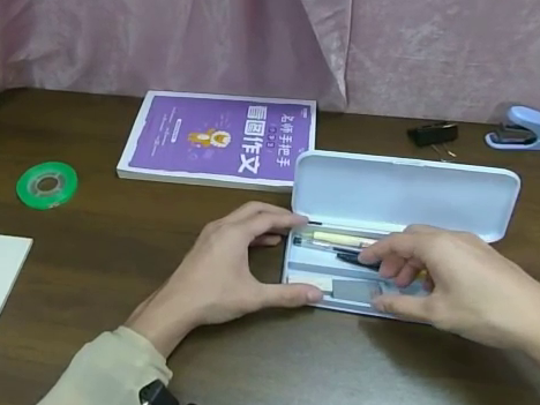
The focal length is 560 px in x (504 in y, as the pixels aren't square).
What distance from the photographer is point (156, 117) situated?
695 millimetres

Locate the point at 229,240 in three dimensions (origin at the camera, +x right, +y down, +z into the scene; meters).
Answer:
(-0.038, 0.037, 0.523)

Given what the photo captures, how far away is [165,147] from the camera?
2.173 feet

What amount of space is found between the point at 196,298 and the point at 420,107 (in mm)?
396

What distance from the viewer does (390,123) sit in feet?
2.349

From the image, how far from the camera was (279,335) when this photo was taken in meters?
0.541

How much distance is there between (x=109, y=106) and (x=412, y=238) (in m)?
0.464

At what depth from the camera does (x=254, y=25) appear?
0.610m

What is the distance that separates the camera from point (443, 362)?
1.776 feet

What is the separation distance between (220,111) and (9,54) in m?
0.278

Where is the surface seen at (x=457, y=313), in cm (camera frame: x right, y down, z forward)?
(13.5, 8.7, 45.3)

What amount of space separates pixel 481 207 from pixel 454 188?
3.3 cm

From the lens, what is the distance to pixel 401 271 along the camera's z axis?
0.556 meters

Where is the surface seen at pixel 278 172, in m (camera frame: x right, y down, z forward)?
(0.009, -0.040, 0.646)

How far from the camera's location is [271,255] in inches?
23.56

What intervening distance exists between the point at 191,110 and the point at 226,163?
106 millimetres

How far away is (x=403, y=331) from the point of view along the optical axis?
22.05 inches
